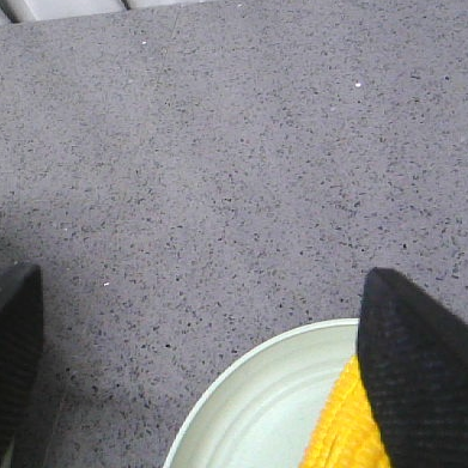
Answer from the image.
Q1. Estimate how far the cream plate sits to the left or right of the gripper tips. In m, please. Reply in plain English.
A1. It's 0.027 m right.

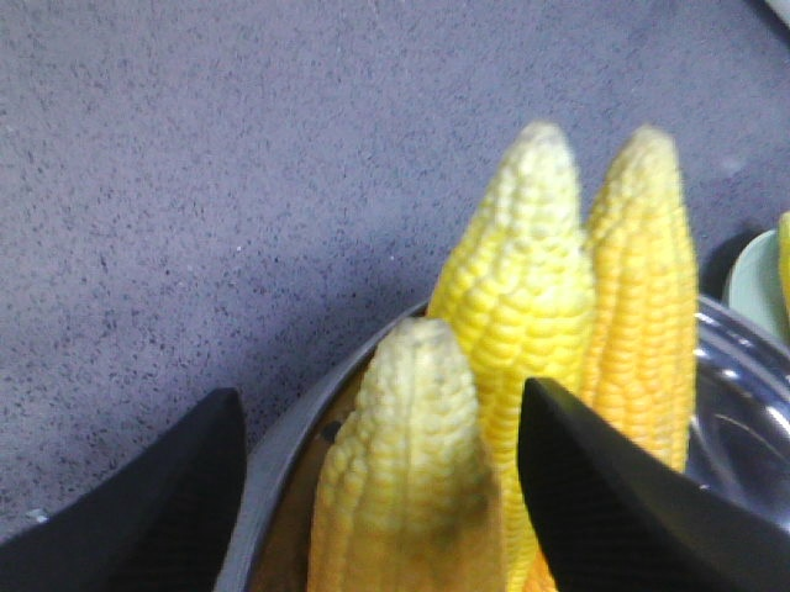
Q2. Estimate how far the corn at (407, 514) sits to the left or right of the gripper tips. In m, please. Reply in plain English.
A2. It's 0.005 m right.

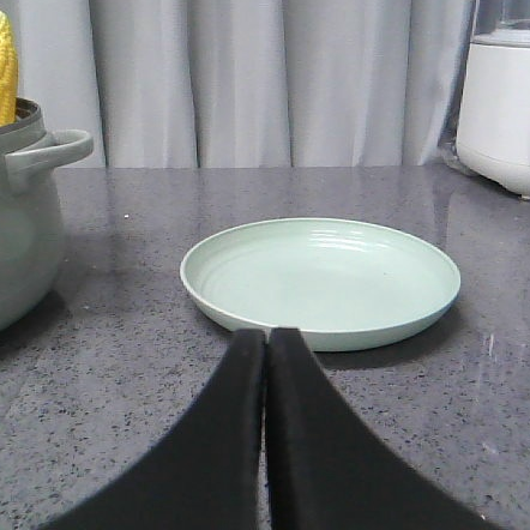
Q3. Estimate how far the cream plate sits to the left or right of the gripper tips. In m, please. Reply in plain English.
A3. It's 0.073 m right.

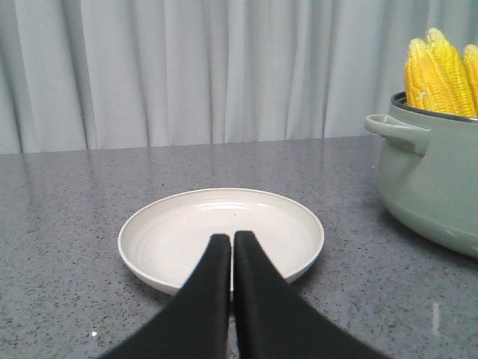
Q4. Estimate how far the pot sits to the left or right of the gripper tips. In m, please. Reply in plain English.
A4. It's 0.185 m right.

